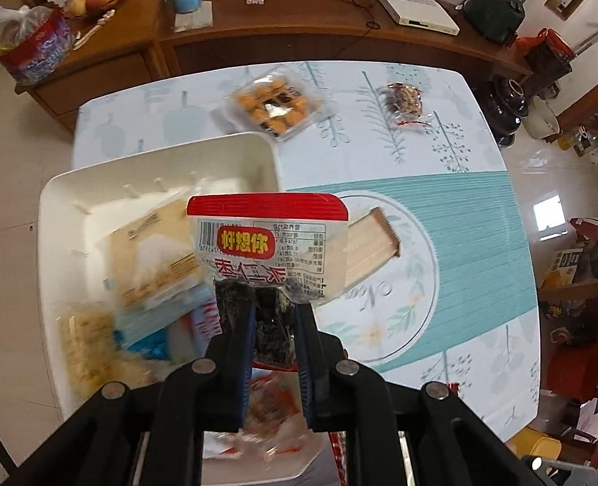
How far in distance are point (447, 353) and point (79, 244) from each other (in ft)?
1.549

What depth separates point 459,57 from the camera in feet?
3.130

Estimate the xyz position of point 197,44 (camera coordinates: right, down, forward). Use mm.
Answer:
(-318, -656, 769)

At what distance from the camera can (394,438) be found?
51 millimetres

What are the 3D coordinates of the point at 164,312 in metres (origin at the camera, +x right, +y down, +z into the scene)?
(-0.128, 0.068, 0.258)

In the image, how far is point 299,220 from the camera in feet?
0.371

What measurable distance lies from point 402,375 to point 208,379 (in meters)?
0.315

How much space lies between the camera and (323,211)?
11.1 centimetres

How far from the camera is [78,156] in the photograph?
1.006 ft

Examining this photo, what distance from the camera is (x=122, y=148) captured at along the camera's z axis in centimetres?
31.8

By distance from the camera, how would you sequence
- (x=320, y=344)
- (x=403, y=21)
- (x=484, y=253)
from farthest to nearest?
(x=403, y=21) → (x=484, y=253) → (x=320, y=344)

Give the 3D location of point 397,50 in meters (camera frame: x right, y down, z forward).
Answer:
(0.405, -0.742, 0.931)

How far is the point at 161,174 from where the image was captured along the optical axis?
0.909ft

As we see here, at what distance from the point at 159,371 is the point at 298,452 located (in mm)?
155

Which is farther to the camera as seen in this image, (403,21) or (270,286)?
(403,21)

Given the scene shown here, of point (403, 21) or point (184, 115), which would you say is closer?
point (184, 115)

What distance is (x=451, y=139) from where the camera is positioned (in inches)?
15.36

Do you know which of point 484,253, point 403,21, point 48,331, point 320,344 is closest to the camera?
point 320,344

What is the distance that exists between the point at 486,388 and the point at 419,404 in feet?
1.286

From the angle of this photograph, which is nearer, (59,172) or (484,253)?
(484,253)

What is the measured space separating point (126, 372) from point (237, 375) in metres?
0.248

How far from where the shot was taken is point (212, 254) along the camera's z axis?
0.416ft

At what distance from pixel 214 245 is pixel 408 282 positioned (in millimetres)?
274
